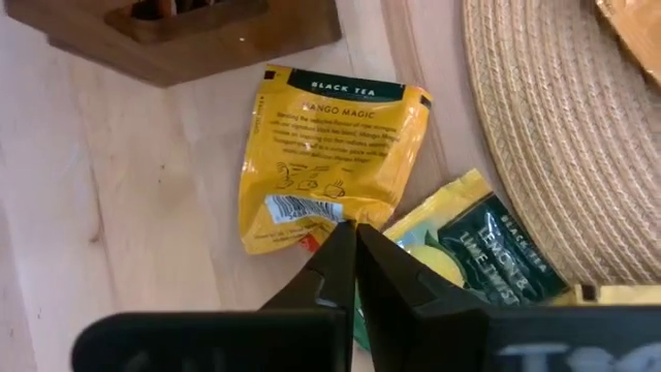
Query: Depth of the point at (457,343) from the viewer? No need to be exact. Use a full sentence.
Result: From where the picture was taken, the point at (457,343) is about 0.04 metres away.
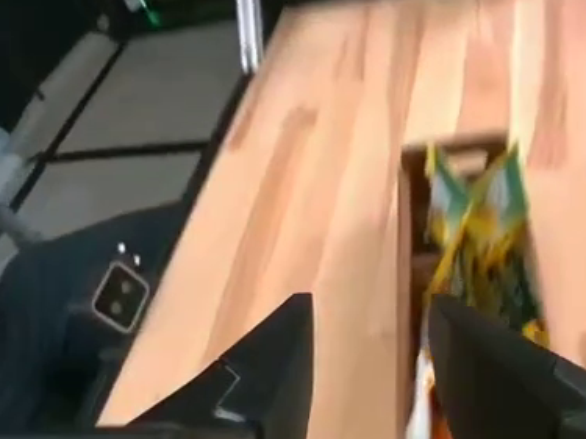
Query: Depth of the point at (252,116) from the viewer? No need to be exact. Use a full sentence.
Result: From where the picture was taken, the point at (252,116) is about 0.54 metres away.
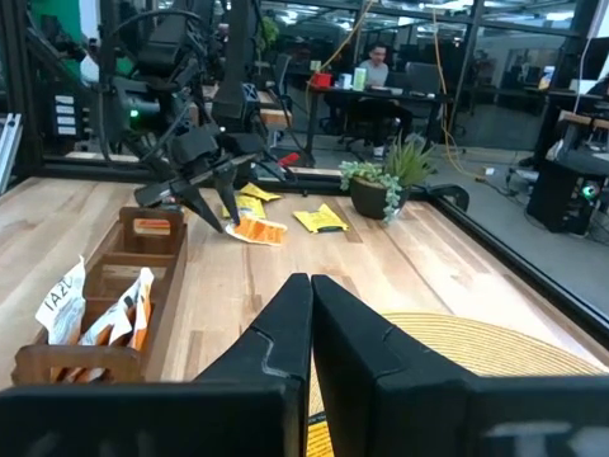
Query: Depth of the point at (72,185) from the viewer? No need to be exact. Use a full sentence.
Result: From where the picture was taken, the point at (72,185) is about 0.67 metres away.
